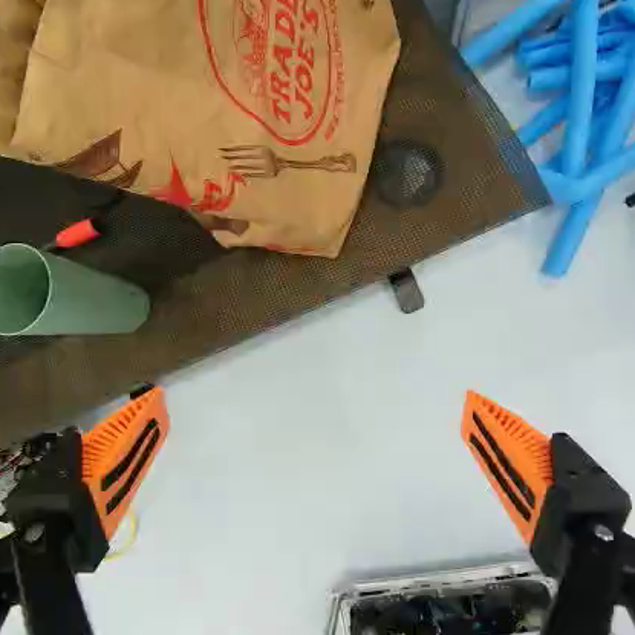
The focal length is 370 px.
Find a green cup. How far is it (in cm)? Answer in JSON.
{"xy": [31, 291], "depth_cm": 39.6}
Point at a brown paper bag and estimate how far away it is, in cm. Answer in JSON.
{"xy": [207, 77], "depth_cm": 26.3}
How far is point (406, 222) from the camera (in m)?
0.450
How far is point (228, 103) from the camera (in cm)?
27.8
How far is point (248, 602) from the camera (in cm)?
104.3
